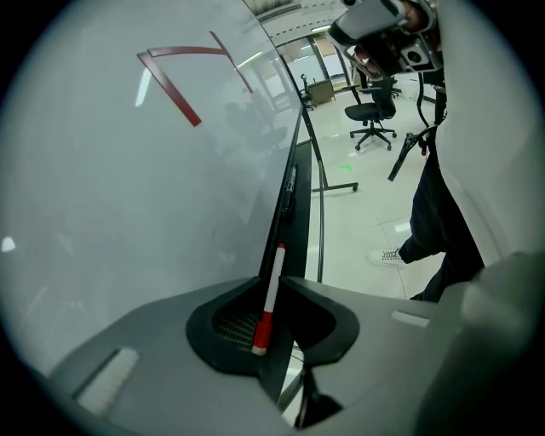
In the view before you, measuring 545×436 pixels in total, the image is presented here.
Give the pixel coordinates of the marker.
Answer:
(269, 295)

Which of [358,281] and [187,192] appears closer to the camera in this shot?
[187,192]

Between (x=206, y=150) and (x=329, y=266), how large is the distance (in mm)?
984

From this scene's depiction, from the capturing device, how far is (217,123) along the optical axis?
99mm

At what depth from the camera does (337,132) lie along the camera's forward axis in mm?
1865

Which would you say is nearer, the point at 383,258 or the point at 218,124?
the point at 218,124

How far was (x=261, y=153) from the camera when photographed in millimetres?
162

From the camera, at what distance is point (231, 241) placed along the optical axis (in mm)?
104

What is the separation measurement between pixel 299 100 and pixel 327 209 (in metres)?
0.883

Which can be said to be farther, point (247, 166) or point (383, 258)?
point (383, 258)

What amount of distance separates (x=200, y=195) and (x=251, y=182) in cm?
6.5

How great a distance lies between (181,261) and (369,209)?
1.233m

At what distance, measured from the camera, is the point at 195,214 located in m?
0.079

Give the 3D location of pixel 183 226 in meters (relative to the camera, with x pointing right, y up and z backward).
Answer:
(-0.056, -0.007, -0.070)

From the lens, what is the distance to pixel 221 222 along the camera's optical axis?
9.8 cm

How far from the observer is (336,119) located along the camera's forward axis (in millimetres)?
2147

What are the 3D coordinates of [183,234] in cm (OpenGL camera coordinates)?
(-5.6, -1.2, -7.0)

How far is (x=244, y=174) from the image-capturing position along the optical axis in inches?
5.10
